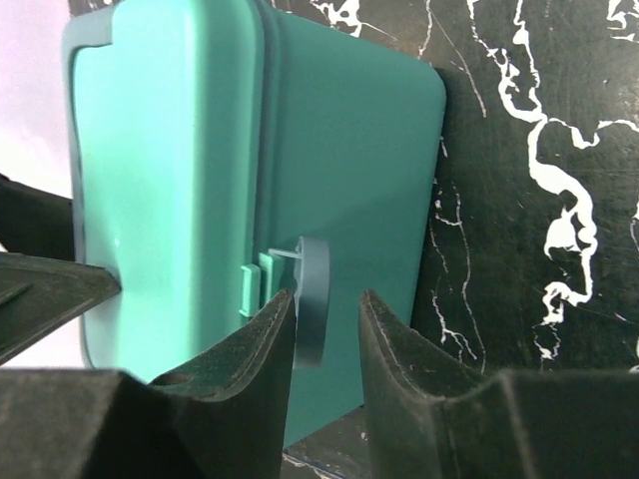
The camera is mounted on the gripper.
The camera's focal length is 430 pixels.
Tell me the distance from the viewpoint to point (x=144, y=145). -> About 16.8 centimeters
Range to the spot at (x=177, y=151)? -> About 14.9 centimeters
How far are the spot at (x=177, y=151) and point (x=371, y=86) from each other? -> About 9.1 centimeters
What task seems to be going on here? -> The gripper seems to be reaching for the grey handle or latch on the teal case, perhaps to open or move it.
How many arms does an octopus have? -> An octopus has eight arms.
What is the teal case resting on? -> The teal case is on a dark surface with white marble-like veins.
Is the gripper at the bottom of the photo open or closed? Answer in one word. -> Open
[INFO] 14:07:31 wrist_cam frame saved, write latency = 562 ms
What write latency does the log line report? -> The log line reports a write latency of 562 ms.
